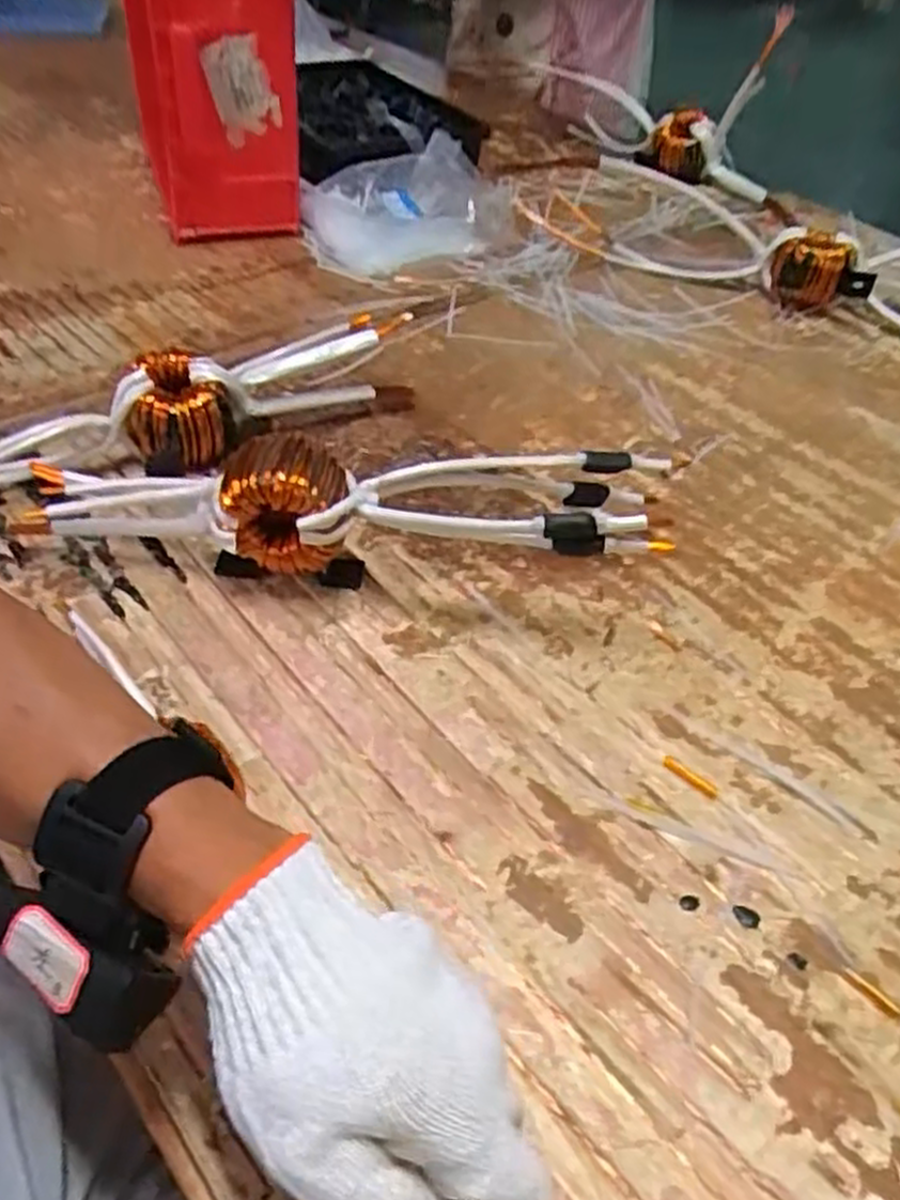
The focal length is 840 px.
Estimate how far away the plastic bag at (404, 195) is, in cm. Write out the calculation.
Edges: (320, 258), (498, 185)
Real size ≈ 22.5 cm
Size in pixels = √((498 - 320)² + (258 - 185)²) = 192 px
Depth = focal length · real size / size in pixels = 840 · 22.5 / 192 = 98.4 cm
